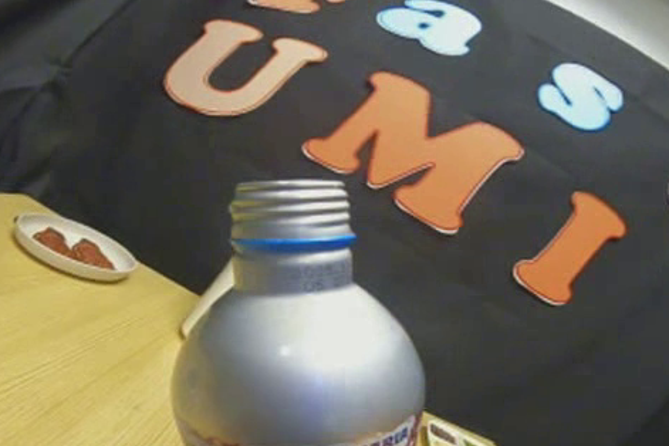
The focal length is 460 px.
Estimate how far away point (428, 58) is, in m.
0.85
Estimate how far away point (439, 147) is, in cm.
86.6
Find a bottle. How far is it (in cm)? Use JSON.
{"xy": [298, 364], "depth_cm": 10.0}
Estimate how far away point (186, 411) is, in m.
0.11
